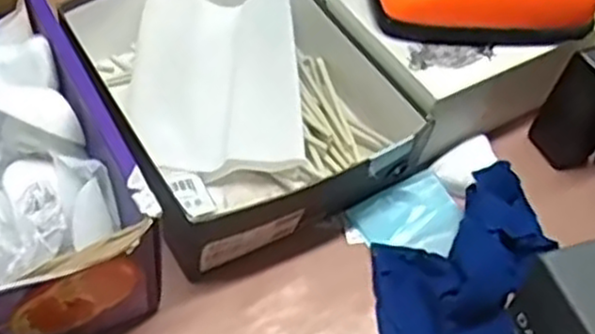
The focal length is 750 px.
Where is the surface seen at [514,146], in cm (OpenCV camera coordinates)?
(22.9, -2.1, 81.6)

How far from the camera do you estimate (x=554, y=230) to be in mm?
840

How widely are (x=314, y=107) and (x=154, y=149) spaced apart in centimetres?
16.9

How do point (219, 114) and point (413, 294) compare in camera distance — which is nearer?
point (413, 294)

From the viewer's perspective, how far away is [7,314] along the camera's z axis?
0.512m

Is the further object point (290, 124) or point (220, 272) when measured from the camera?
point (290, 124)

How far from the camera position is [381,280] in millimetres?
696

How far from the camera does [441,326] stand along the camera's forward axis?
2.177 ft

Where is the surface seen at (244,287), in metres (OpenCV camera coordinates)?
(-0.048, 0.109, 0.675)

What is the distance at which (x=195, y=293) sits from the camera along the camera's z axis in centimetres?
66.1

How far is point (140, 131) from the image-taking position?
29.80 inches

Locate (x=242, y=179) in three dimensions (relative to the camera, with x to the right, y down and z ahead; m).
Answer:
(-0.055, 0.012, 0.732)

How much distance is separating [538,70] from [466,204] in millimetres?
149

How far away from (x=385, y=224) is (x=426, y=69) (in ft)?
0.498

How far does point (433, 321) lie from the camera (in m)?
0.665

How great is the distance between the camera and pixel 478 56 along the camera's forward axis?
0.726 metres

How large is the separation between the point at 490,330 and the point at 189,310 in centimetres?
26.3

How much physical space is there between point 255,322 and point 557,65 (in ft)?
1.254

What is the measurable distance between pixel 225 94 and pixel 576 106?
353 mm

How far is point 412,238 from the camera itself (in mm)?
725

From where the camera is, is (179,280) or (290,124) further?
(290,124)
